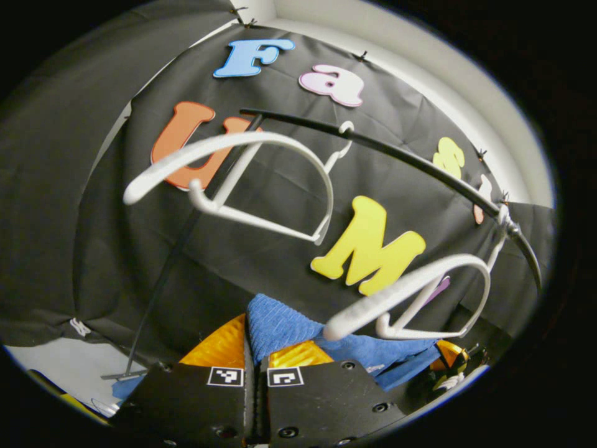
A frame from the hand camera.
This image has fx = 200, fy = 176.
From this vantage point, how far off is the spot at pixel (x=161, y=315)? Tell me briefly.
477 mm or so.
The blue knitted garment at (x=290, y=330) or the spot at pixel (x=349, y=133), farther from camera? Tell me briefly.
The spot at pixel (x=349, y=133), I'd say.
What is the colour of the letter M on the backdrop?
The letter M is yellow.
Looking at this photo, what's the depth of the black rail at (x=388, y=152)? Tell me briefly.
Maybe 202 mm.
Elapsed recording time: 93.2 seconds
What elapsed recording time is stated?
The stated elapsed recording time is 93.2 seconds.
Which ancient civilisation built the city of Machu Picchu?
The Inca civilisation
At what distance from the camera does the spot at pixel (x=257, y=214) appear? Tell me briefly.
502 mm from the camera.
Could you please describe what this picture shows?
A wide-angle view shows white hangers on a black rail before a dark cloth backdrop decorated with colourful letters, with a gripper holding blue fabric at the bottom.
